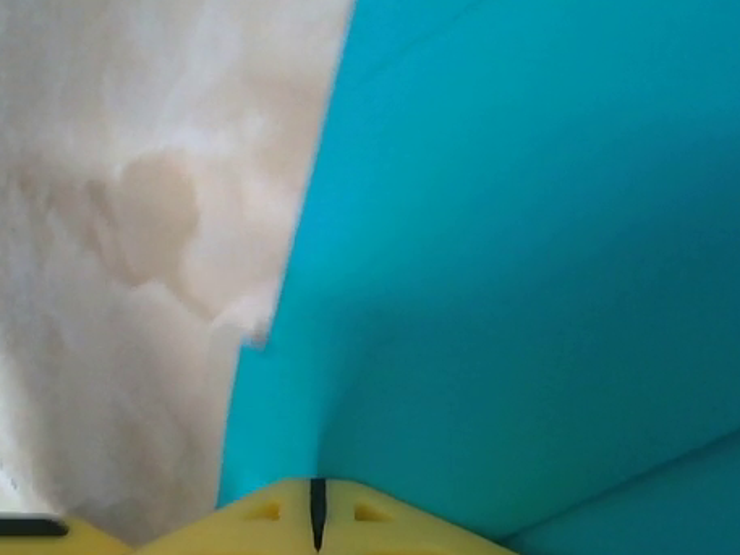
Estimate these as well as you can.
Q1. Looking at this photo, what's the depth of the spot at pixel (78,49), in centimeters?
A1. 12.2 centimeters

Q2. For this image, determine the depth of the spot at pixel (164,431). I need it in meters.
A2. 0.126 meters

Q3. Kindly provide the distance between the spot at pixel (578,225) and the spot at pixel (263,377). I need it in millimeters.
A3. 55 millimeters

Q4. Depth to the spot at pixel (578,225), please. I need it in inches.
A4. 2.5 inches

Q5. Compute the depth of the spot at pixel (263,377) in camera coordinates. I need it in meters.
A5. 0.099 meters

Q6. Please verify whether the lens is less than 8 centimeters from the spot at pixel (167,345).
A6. No

